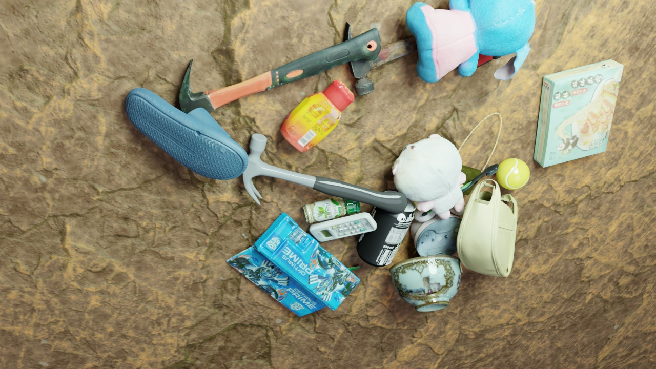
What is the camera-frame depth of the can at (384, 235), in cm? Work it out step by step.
Edges: (407, 200), (375, 266)
Physical size across the view ≈ 15.0 cm
Size in the image = √((407 - 375)² + (266 - 200)²) = 73 px
Focal length ≈ 470 px
Distance = focal length · physical size / size in the image = 470 · 15.0 / 73 = 96.6 cm
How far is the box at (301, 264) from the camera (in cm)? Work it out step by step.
Edges: (258, 239), (337, 308)
Physical size across the view ≈ 21.6 cm
Size in the image = √((337 - 258)² + (308 - 239)²) = 105 px
Distance = focal length · physical size / size in the image = 470 · 21.6 / 105 = 96.7 cm
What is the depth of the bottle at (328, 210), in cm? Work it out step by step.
Edges: (304, 216), (359, 203)
Physical size across the view ≈ 11.1 cm
Size in the image = √((359 - 304)² + (216 - 203)²) = 57 px
Distance = focal length · physical size / size in the image = 470 · 11.1 / 57 = 91.5 cm
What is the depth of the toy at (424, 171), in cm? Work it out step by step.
Edges: (440, 135), (440, 218)
Physical size across the view ≈ 15.9 cm
Size in the image = 218 - 135 = 83 px
Distance = focal length · physical size / size in the image = 470 · 15.9 / 83 = 90.0 cm
